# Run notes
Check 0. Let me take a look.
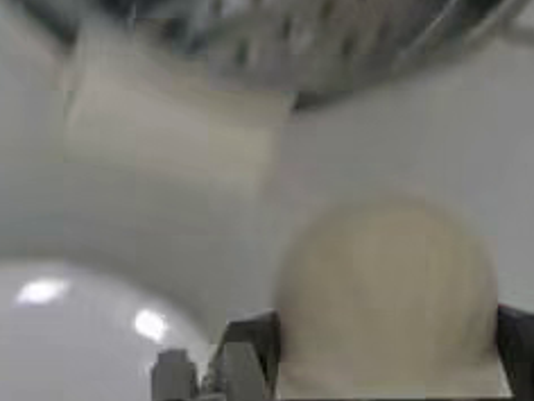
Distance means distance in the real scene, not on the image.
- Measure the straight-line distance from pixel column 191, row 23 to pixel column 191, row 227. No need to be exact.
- Close to 18 centimeters.
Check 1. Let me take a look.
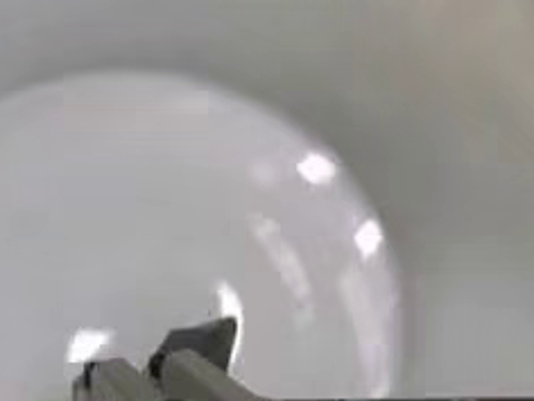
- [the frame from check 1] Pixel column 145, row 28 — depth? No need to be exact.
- 42 centimeters from the camera.
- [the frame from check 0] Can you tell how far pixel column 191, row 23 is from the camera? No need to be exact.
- About 35 centimeters.
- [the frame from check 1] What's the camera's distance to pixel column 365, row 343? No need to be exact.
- Pixel column 365, row 343 sits about 46 centimeters away.
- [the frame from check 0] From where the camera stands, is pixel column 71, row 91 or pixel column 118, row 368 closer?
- The nearer one is pixel column 71, row 91.
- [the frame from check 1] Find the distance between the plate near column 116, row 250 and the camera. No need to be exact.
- About 44 centimeters from the camera.
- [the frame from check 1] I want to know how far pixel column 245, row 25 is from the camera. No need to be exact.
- The depth is 43 centimeters.
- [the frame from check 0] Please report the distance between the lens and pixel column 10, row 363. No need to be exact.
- The depth is 45 centimeters.
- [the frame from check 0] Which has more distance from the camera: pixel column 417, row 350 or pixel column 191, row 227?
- Farther: pixel column 191, row 227
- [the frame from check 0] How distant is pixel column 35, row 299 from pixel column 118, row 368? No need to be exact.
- ~7 centimeters
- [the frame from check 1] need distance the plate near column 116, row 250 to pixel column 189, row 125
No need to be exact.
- Around 8 centimeters.
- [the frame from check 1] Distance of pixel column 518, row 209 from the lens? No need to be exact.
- About 48 centimeters.
